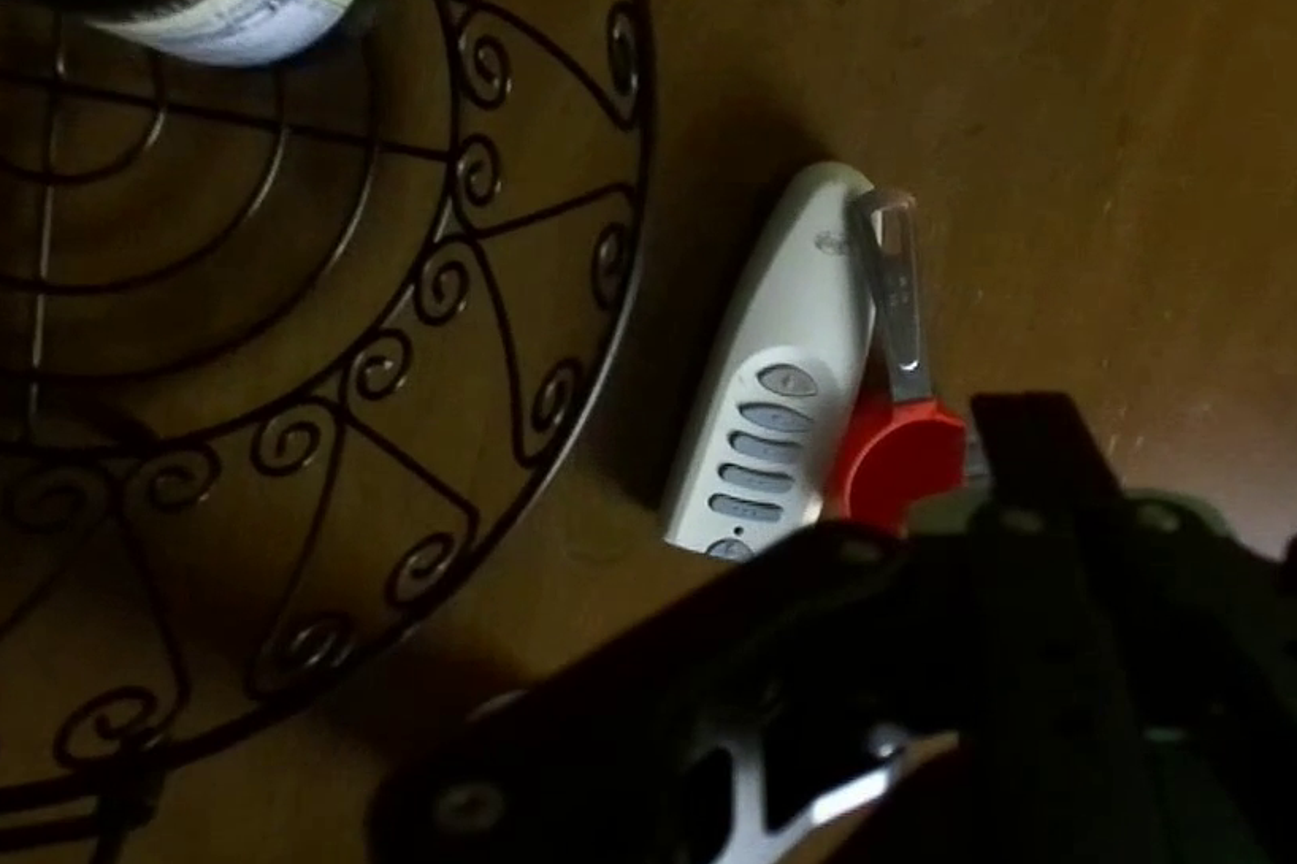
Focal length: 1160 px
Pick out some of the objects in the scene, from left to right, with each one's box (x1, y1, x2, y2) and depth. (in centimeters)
1. white remote control: [664, 162, 872, 560]; 37.0 cm
2. red measuring scoop: [826, 189, 967, 531]; 37.7 cm

